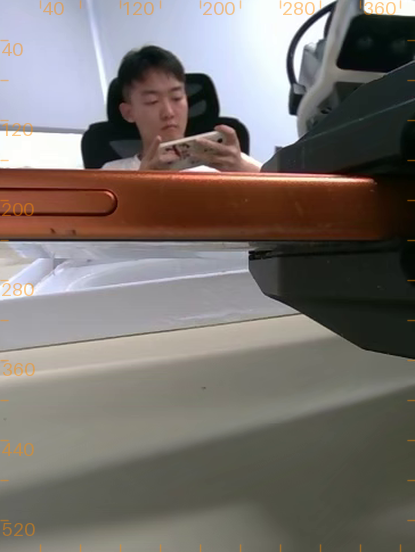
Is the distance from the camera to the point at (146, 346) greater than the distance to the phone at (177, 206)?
Yes.
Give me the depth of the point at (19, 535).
8.8 cm.
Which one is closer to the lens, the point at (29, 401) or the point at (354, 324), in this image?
The point at (354, 324).
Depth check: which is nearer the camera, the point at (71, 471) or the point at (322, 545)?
The point at (322, 545).
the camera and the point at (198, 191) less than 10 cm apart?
Yes.
